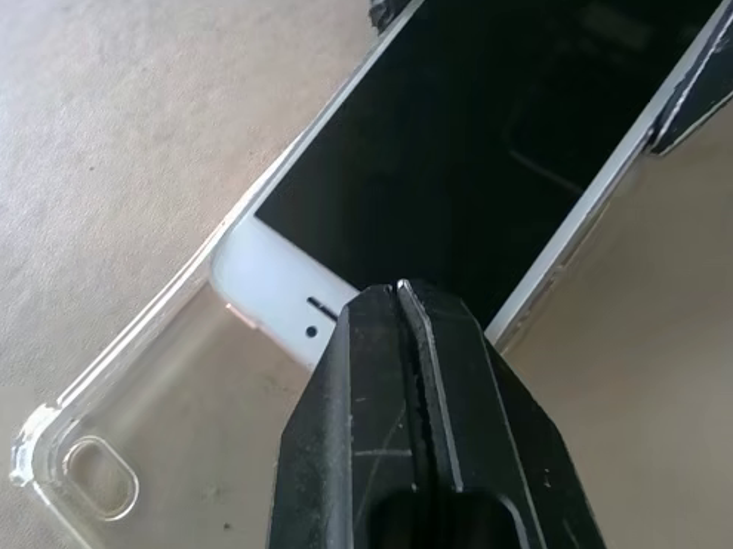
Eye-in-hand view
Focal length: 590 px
distance from camera to the spot at (x=162, y=478)? Give it in cm.

11.0 centimetres

How much distance lies between the spot at (x=179, y=459) and the spot at (x=482, y=147), point to point? Give it in cm.

8.3 centimetres

The spot at (x=482, y=147) vs the spot at (x=200, y=71), which is nearer the lens?

The spot at (x=482, y=147)

Between the spot at (x=496, y=363) and the spot at (x=443, y=52), how far is it? Give it in cm.

7.2 centimetres

Identify the one closer to the camera: the spot at (x=496, y=363) or the spot at (x=550, y=45).

The spot at (x=496, y=363)

